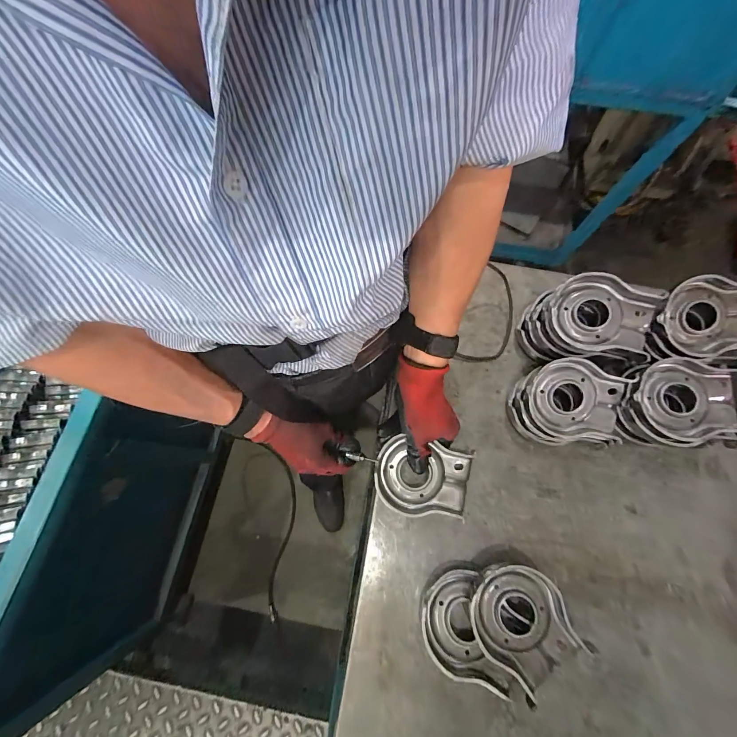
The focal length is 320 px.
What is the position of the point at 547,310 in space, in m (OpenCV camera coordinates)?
(0.253, -0.082, 0.446)

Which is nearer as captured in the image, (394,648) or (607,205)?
(394,648)

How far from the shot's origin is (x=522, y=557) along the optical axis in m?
0.399

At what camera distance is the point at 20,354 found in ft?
0.744

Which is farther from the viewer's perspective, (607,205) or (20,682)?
(607,205)

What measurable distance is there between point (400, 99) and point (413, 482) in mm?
407

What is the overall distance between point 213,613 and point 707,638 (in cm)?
115.0

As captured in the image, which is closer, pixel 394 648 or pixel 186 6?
pixel 186 6

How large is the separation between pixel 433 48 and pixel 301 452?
36.8 cm

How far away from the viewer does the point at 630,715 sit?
1.149ft

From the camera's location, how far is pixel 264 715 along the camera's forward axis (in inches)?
27.37

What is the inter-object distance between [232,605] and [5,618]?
655 mm

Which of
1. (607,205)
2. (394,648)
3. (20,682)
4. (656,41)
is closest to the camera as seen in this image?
(394,648)

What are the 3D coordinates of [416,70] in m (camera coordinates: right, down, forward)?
(0.020, -0.127, 0.135)

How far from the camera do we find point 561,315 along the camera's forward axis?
43.1cm

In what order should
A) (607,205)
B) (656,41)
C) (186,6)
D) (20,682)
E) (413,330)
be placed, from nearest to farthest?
(186,6)
(413,330)
(20,682)
(656,41)
(607,205)

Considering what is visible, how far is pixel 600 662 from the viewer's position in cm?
36.6

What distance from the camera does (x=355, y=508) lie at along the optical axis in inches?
44.02

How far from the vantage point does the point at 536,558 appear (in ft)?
1.312

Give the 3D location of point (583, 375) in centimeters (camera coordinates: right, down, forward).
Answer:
(28.7, 1.0, 42.1)

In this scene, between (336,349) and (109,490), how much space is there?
0.685 m

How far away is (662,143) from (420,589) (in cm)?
120.1

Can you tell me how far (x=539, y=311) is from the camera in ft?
1.512
